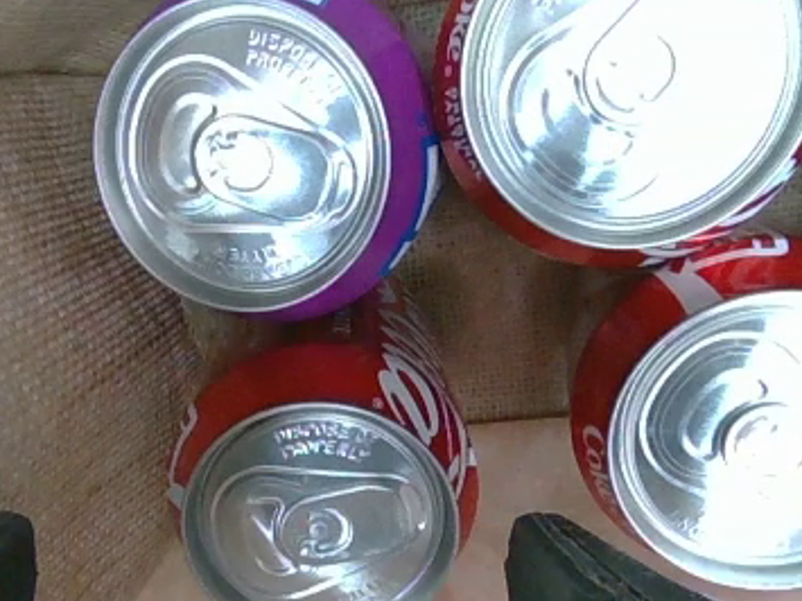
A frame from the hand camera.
Prompt: Figure out whether the red cola can located at (638, 37) lies left or right of the hand.
Response: I'm going with right.

Prompt: The red cola can located at (638, 37): still ahead of the fingertips after they advance 9.2 cm in the direction they face? Write 1 for yes and 0 for no.
Response: 0

Prompt: side-to-side offset of the red Coca-Cola can located at (321, 475) from fingertips
Response: Close to 0.9 cm to the right.

Prompt: What distance lies between the purple Fanta can located at (265, 147) and the tips of the gripper?
Response: About 6.5 cm.

Prompt: Along the approach axis only, how far from the fingertips to the red Coca-Cola can located at (321, 475)?
Response: Still 1.3 cm.

